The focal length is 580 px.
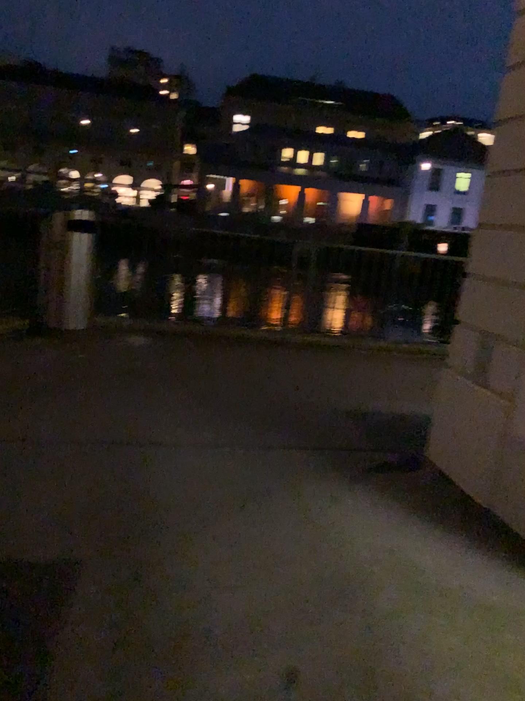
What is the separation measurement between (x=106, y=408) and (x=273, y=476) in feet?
4.28

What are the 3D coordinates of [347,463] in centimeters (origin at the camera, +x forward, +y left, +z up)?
(334, -49, -69)

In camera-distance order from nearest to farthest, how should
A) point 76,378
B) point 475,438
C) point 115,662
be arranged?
point 115,662, point 475,438, point 76,378

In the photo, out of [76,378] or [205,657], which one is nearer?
[205,657]

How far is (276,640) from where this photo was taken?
6.13ft

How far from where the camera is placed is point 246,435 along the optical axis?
3.57 metres

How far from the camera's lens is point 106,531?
95.0 inches

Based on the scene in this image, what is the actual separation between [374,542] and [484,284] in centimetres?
145

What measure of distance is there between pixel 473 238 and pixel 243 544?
195cm

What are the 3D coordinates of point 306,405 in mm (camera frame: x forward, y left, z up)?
(4266, -330, -460)

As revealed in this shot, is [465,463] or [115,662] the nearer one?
[115,662]

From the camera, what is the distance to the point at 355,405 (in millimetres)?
4379

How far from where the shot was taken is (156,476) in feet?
9.53

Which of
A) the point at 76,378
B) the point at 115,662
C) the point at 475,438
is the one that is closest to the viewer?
the point at 115,662

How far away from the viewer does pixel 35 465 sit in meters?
2.92

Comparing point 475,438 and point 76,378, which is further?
point 76,378

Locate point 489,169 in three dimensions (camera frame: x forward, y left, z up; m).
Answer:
(3.05, -1.20, 0.91)

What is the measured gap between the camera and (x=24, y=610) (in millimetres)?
1928

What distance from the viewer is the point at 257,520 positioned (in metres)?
2.59

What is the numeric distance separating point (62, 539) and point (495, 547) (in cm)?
184

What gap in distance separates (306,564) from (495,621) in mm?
702

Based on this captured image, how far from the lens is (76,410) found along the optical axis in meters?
3.66

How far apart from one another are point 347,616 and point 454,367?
1.65m
